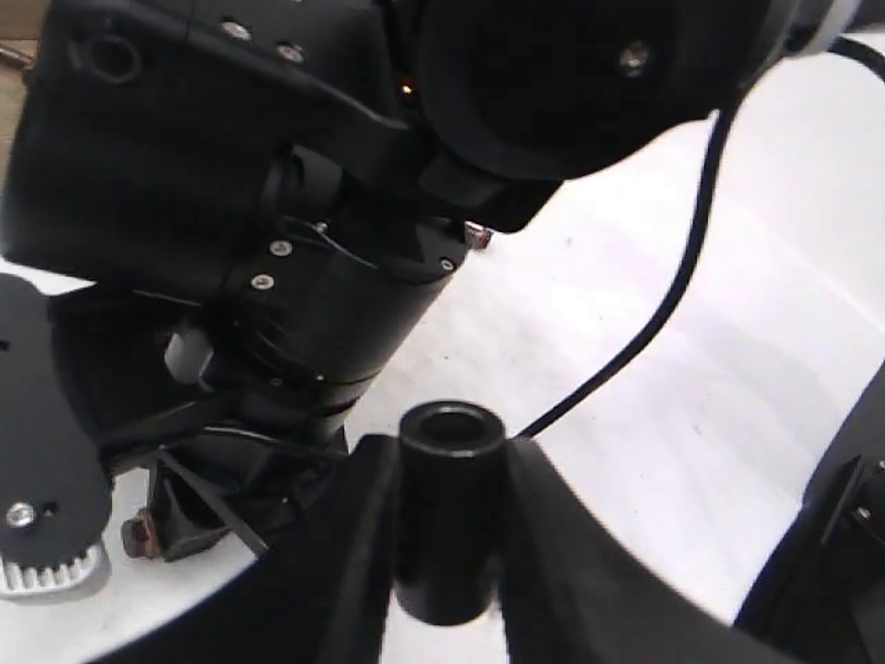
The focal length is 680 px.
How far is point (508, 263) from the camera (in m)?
0.507
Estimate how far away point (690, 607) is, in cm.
7.0
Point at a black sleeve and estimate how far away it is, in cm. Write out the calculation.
Location: (451, 531)
Edges: (449, 626), (453, 400)
Apparent size = √((453 - 449)² + (626 - 400)²) = 226 px
Real size ≈ 3.7 cm
Distance = focal length · real size / apparent size = 680 · 3.7 / 226 = 11.1 cm
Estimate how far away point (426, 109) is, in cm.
13.0
